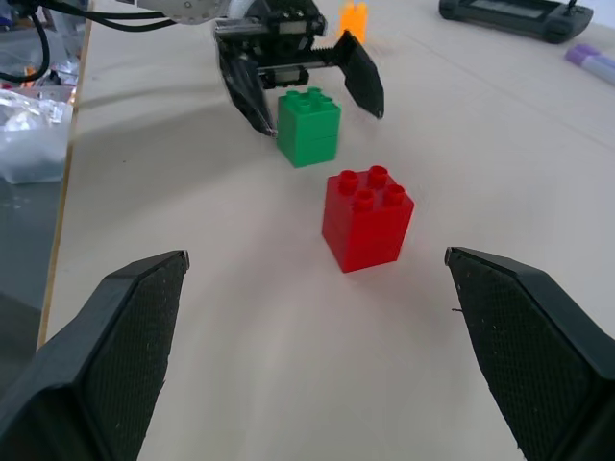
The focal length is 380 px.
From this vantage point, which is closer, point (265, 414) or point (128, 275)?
point (128, 275)

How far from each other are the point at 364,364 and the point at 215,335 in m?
0.063

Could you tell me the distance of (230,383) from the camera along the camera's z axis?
0.475 feet

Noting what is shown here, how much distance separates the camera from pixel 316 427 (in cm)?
13.4

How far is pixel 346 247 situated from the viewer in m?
0.181

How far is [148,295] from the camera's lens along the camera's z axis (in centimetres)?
7.6

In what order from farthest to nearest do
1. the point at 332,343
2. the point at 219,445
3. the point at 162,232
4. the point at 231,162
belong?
the point at 231,162
the point at 162,232
the point at 332,343
the point at 219,445

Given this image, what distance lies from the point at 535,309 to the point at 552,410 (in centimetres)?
1.7

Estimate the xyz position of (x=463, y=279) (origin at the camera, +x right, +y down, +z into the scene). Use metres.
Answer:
(0.041, 0.013, 0.095)

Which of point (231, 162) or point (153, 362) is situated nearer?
point (153, 362)

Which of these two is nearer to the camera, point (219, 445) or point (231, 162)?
point (219, 445)

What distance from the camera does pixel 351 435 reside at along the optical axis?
133 mm

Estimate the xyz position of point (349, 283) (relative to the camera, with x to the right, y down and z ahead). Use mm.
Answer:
(23, 27, 185)

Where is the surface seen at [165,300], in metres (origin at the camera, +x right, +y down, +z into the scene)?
(-0.031, 0.016, 0.086)

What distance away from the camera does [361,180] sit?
187mm

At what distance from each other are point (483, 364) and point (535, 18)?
649 mm

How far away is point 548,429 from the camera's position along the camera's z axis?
0.064 meters

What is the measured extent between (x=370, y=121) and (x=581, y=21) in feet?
1.503

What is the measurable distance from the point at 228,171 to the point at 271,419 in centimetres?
16.1

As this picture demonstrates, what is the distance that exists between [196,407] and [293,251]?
89 millimetres

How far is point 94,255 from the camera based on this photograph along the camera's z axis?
0.191 metres

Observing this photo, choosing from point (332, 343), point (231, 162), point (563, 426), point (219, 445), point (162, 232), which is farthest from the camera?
point (231, 162)

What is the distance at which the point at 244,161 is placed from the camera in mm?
260
